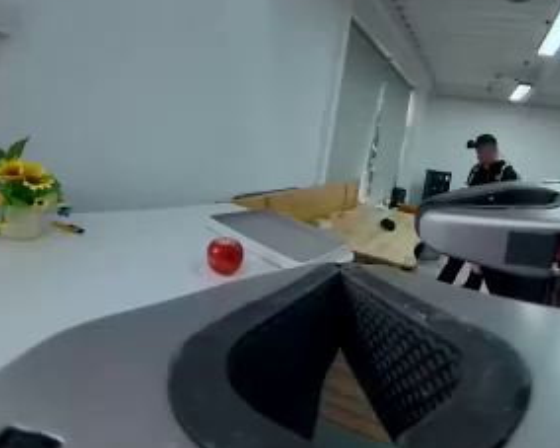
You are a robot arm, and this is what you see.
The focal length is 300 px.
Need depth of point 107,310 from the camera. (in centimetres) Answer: 50.1 cm
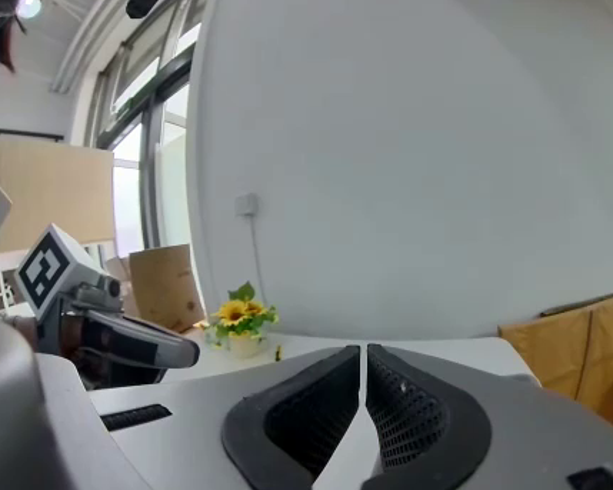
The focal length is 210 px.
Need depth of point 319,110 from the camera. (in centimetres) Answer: 72.3 cm
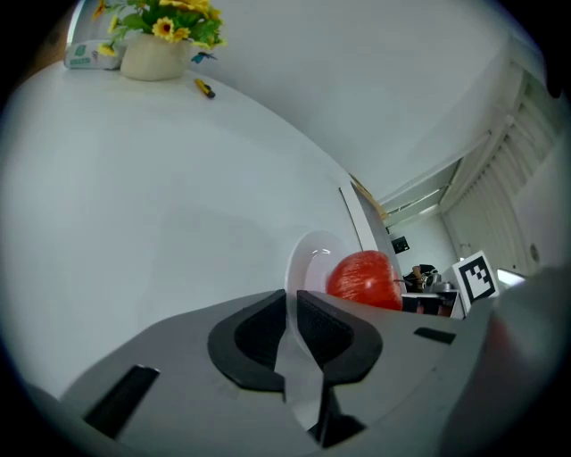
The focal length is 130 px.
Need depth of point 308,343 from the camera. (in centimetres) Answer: 8.5 cm
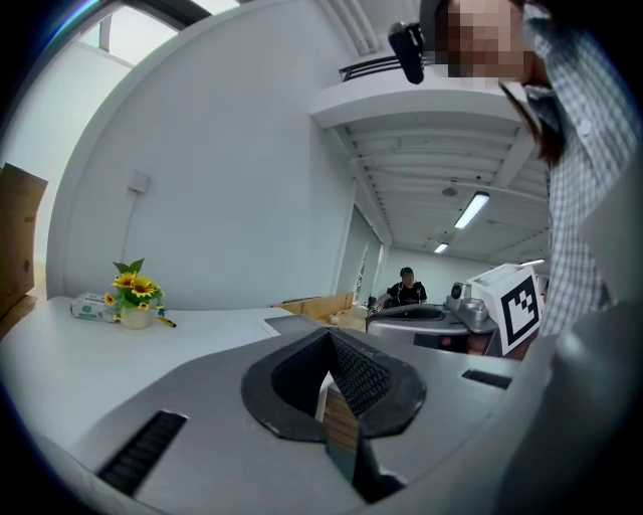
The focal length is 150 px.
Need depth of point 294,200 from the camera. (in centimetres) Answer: 117.3 cm
